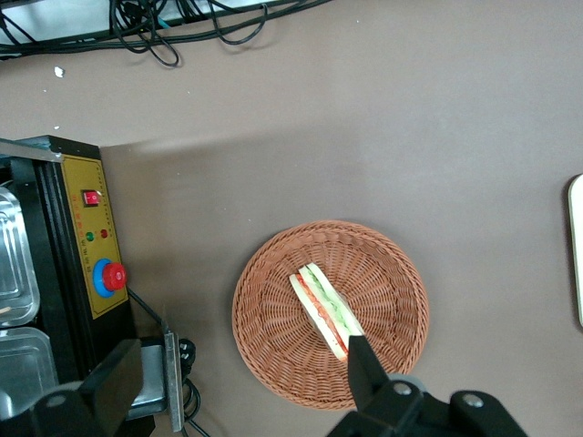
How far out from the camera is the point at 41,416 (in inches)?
3.69

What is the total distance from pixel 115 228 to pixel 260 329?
0.956 ft

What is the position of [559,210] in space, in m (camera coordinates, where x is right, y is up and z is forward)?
(0.419, 0.020, 0.554)

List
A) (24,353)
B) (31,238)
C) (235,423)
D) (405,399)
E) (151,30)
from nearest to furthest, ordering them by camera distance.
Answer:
(405,399) < (31,238) < (24,353) < (151,30) < (235,423)

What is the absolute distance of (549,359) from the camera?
574mm

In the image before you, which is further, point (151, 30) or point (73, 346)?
point (151, 30)

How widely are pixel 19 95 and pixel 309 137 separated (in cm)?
47.9

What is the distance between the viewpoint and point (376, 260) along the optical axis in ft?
1.822

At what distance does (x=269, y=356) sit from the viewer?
56.5 centimetres

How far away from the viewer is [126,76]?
1.858 ft

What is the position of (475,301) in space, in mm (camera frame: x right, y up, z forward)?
(296, -128, 571)

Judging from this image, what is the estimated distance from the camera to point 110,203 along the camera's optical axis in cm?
58.3

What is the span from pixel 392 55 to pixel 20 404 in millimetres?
742

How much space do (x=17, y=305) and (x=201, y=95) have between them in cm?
39.5

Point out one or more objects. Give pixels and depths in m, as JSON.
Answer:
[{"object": "basket", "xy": [274, 329], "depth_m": 0.576}, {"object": "sandwich", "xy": [327, 310], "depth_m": 0.492}]

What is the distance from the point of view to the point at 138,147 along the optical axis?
1.884ft

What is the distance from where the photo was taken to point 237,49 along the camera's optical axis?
55.5cm

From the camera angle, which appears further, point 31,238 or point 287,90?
point 287,90
